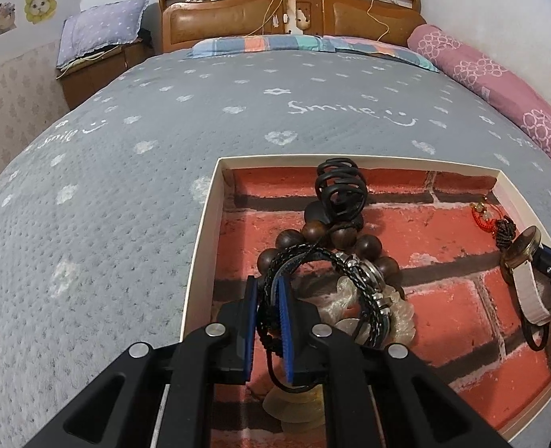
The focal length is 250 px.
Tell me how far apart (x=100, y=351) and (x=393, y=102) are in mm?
596

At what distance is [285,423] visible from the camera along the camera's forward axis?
9.6 cm

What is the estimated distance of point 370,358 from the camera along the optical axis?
68 mm

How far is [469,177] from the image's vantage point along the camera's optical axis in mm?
213

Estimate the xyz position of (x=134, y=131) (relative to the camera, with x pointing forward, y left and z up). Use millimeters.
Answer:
(341, 232, 153)

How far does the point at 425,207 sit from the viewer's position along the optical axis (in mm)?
204

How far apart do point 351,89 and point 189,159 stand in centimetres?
41.9

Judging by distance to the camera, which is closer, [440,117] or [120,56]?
[440,117]

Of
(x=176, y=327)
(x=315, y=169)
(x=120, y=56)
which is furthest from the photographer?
(x=120, y=56)

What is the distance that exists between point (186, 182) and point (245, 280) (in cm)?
13.2

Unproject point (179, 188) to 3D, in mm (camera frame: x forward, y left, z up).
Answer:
(230, 95, 35)

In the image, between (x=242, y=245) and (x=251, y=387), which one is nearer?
(x=251, y=387)

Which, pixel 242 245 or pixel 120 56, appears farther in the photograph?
pixel 120 56

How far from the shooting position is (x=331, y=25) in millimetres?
1131

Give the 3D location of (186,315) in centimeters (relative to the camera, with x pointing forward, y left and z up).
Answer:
(10.6, 4.2, -4.3)

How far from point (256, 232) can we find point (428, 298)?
0.446 ft

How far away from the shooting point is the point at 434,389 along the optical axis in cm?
4.5

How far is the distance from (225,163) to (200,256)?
9.3cm

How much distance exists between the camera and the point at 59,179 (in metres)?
0.254

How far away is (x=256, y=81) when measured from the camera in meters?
0.512

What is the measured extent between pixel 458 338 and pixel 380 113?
37.9 cm

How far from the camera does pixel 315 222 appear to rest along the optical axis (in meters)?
0.168

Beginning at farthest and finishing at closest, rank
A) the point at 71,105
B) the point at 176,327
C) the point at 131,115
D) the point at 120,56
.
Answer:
the point at 71,105 → the point at 120,56 → the point at 131,115 → the point at 176,327
